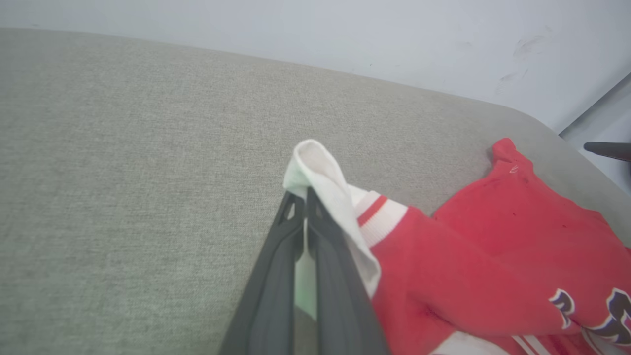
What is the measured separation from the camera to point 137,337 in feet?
0.368

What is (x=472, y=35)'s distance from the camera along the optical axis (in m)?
0.574

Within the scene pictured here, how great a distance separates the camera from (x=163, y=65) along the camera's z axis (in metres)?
0.276

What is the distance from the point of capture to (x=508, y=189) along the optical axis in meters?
0.261

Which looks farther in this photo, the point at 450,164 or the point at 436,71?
the point at 436,71

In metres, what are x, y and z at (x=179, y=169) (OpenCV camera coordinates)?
(-0.101, 0.000, 0.180)

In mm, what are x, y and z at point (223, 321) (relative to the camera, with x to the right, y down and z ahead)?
(-49, 82, 129)

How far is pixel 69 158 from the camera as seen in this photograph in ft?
0.533

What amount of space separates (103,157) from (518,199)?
0.387 metres

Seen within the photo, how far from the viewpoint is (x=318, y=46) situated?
530mm

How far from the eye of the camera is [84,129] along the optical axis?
18.1 centimetres

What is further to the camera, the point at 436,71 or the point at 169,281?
the point at 436,71

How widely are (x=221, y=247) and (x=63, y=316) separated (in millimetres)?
79

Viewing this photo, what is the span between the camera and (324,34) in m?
0.513

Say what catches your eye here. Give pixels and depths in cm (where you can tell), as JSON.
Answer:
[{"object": "white sleeve", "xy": [320, 172]}, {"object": "pale wall", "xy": [344, 30], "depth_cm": 51.5}]

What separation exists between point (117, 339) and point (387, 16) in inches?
24.58

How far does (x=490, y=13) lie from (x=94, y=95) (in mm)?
755

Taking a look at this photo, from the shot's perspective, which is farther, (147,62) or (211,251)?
(147,62)
